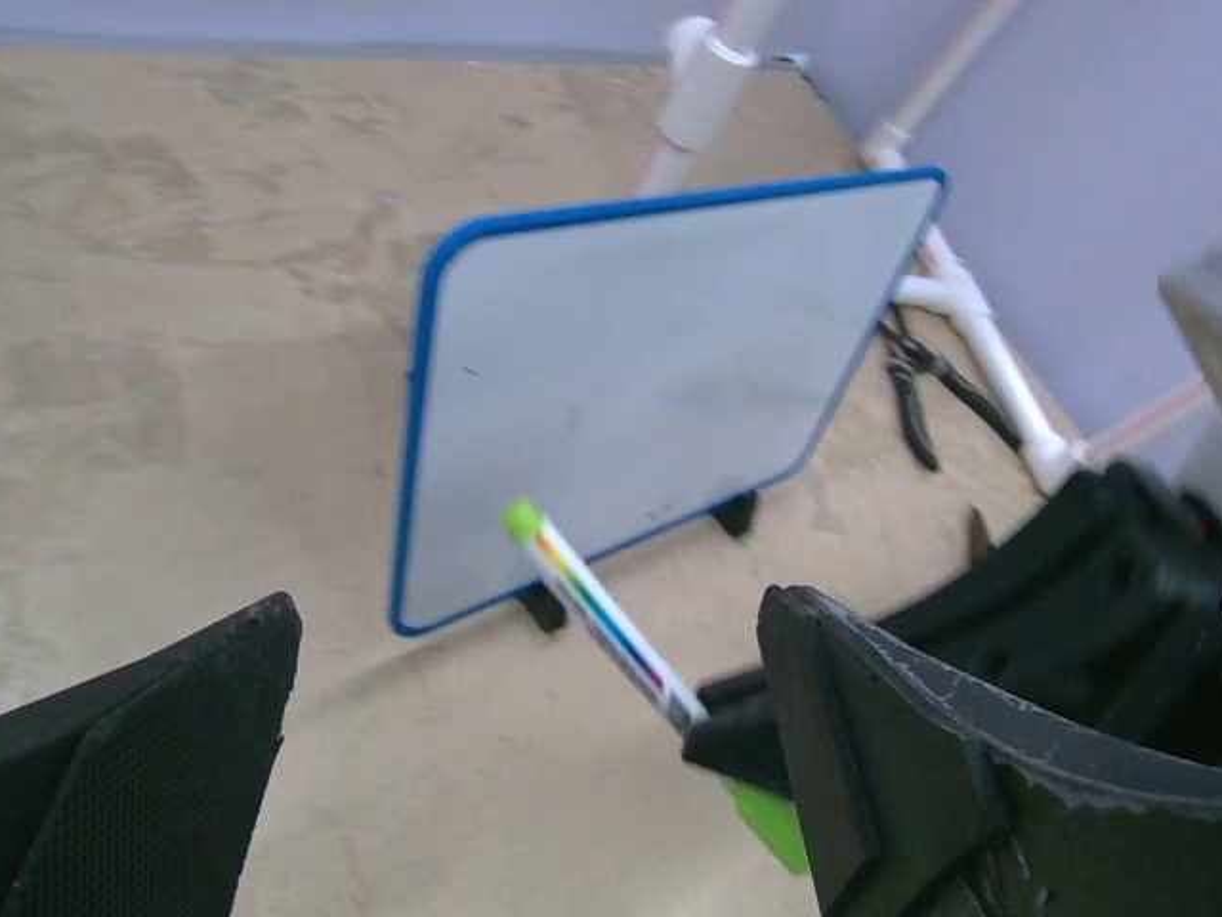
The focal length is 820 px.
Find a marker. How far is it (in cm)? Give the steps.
Position in the image: (566, 574)
Opposite edges: (509, 507), (690, 724)
Size in the image = sqrt((690 - 509)^2 + (724 - 507)^2) = 283 px
True size: about 7.4 cm
Depth = focal length * true size / size in the image = 820 * 7.4 / 283 = 21.4 cm
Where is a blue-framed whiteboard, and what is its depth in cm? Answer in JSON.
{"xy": [644, 333], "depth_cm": 33.9}
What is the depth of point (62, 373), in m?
0.398
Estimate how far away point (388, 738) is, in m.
0.374
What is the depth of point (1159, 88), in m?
0.677
